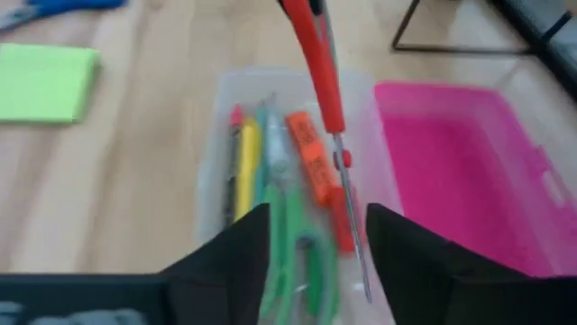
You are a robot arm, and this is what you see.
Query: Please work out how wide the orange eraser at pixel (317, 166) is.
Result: roughly 21 mm
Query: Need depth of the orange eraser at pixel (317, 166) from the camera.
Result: roughly 237 mm
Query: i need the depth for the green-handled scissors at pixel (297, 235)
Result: roughly 196 mm
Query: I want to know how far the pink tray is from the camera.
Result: roughly 257 mm
